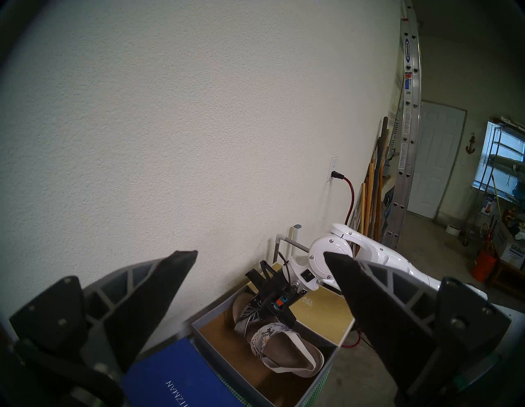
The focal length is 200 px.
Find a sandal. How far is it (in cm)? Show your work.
Location: (277, 345)
Edge pixels: (258, 358), (285, 325)
Size in the image = √((285 - 258)² + (358 - 325)²) = 43 px
Physical size ≈ 8.5 cm
Depth = focal length · physical size / size in the image = 200 · 8.5 / 43 = 39.5 cm
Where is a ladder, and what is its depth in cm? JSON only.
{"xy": [392, 225], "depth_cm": 190.6}
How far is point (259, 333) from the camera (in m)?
0.390
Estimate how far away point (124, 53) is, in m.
0.222
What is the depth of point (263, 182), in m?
0.549
